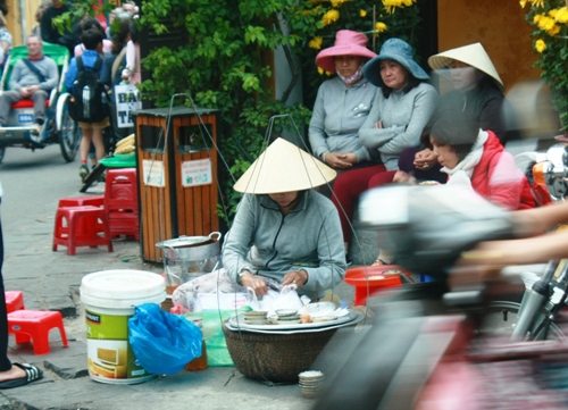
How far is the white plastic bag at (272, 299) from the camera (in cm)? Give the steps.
Endpoints: (250, 303), (300, 298)
Physical size: about 26.7 cm
Apparent size = sqrt((300 - 250)^2 + (303 - 298)^2) = 50 px
Focal length: about 1740 px
Distance from the camera = focal length * physical size / apparent size = 1740 * 26.7 / 50 = 929.2 cm
